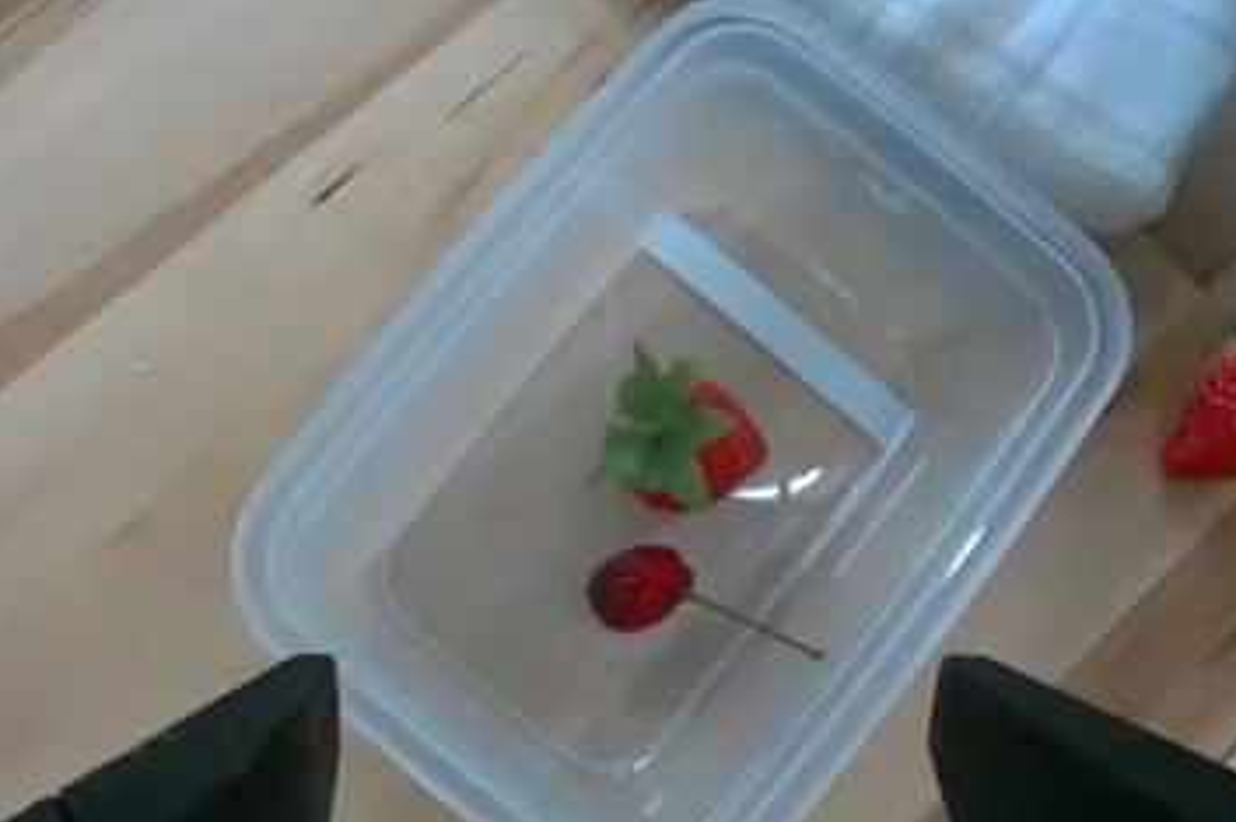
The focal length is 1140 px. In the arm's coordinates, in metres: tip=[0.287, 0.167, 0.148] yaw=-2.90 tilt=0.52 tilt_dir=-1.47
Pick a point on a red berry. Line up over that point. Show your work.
Red berry: pixel (639, 582)
Where the gripper would land: (550, 709)
Offset right in the picture ≈ 0.021 m
Offset up in the picture ≈ 0.029 m
Picture right, in the arm's axes = (cos(yaw), sin(yaw)) = (cos(-2.90), sin(-2.90)) = (-0.971, -0.239)
Picture up, in the arm's axes = (-sin(yaw), cos(yaw)) = (0.239, -0.971)
Move = offset right × picture right + offset up × picture up = 0.021 × (-0.971, -0.239) + 0.029 × (0.239, -0.971) = (-0.013, -0.033) m
New position = tip + move = (0.287, 0.167) + (-0.013, -0.033) = (0.274, 0.134) m
Distance to move = √((-0.013)² + (-0.033)²) = 0.035 m
Lined up to begin with (within 0.02 m)? 0.035 ≥ 0.02, so no
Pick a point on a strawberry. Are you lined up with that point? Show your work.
Strawberry: pixel (684, 449)
Where the gripper would land: (550, 709)
Offset right in the picture ≈ 0.027 m
Offset up in the picture ≈ 0.055 m
Picture right, in the arm's axes = (cos(yaw), sin(yaw)) = (cos(-2.90), sin(-2.90)) = (-0.971, -0.239)
Picture up, in the arm's axes = (-sin(yaw), cos(yaw)) = (0.239, -0.971)
Move = offset right × picture right + offset up × picture up = 0.027 × (-0.971, -0.239) + 0.055 × (0.239, -0.971) = (-0.013, -0.060) m
New position = tip + move = (0.287, 0.167) + (-0.013, -0.060) = (0.274, 0.107) m
Distance to move = √((-0.013)² + (-0.060)²) = 0.061 m
Lined up (within 0.02 m)? 0.061 ≥ 0.02, so no
